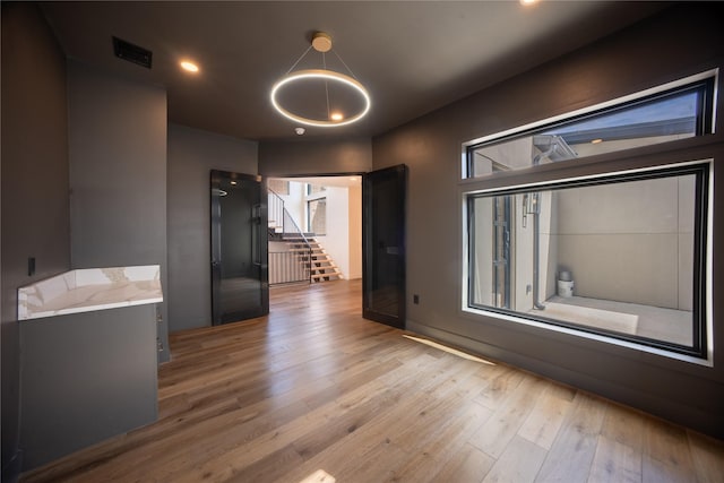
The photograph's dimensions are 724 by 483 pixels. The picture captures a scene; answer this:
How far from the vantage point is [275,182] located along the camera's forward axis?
11016 mm

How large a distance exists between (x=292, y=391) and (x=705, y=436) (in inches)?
114

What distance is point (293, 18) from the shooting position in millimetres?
1885

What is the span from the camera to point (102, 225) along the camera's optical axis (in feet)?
8.16

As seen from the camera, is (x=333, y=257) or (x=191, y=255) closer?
(x=191, y=255)

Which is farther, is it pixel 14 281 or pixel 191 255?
pixel 191 255

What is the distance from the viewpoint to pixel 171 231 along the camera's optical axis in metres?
3.59

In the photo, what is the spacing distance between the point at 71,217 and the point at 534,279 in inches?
190

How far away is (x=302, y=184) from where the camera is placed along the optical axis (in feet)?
39.8

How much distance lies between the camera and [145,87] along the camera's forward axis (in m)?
2.65

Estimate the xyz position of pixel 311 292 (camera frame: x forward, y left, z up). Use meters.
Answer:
(6.21, 1.20, -1.22)

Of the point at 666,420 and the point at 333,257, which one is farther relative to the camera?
the point at 333,257

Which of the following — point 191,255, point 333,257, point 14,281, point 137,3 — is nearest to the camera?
point 14,281

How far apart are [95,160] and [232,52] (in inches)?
64.5

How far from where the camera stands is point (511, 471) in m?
1.47

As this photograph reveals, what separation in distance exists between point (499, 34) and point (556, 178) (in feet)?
4.17

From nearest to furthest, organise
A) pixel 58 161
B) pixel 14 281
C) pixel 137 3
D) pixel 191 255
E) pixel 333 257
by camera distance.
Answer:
pixel 14 281 < pixel 137 3 < pixel 58 161 < pixel 191 255 < pixel 333 257

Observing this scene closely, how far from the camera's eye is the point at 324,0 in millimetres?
1734

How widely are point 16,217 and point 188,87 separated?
6.44 ft

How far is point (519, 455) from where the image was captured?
158 cm

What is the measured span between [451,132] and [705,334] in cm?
267

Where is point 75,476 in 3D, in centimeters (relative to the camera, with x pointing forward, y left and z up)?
(144, 159, -130)

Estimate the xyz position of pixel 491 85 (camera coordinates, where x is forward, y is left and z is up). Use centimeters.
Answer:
(274, -137, 165)
